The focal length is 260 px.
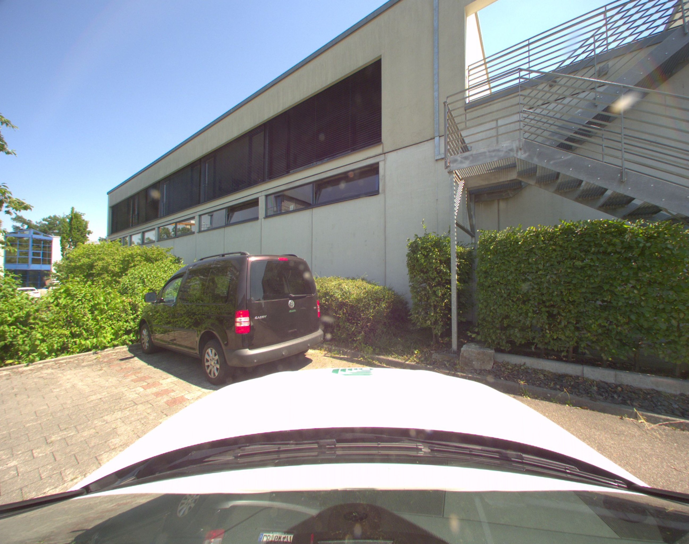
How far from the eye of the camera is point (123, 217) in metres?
21.7

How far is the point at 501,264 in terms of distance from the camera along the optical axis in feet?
12.5

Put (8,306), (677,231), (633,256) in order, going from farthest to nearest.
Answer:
(8,306), (677,231), (633,256)

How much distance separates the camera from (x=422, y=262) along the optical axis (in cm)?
449

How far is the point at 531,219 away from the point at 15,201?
1249cm

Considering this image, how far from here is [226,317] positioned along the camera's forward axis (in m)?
3.57

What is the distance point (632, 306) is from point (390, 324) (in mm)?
3537

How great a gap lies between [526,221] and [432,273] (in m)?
2.80

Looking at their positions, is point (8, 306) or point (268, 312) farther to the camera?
point (8, 306)

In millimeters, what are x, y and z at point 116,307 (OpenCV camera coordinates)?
(-5211, 830, 5763)

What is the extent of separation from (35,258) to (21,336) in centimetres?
4751

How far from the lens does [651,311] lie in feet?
9.84

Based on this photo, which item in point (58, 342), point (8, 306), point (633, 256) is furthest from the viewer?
point (58, 342)

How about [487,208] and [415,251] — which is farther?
[487,208]

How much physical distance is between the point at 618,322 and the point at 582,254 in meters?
0.90

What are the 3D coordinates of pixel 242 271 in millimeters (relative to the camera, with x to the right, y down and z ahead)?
(-1442, 12, 3484)

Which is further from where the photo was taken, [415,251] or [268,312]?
[415,251]

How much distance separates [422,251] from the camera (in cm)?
451

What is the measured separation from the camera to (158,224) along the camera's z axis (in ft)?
55.5

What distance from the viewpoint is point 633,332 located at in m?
3.07

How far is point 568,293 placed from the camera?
3378 mm

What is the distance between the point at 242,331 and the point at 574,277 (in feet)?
14.5

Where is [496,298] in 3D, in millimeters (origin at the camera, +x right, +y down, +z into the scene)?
(2216, 415, 3879)
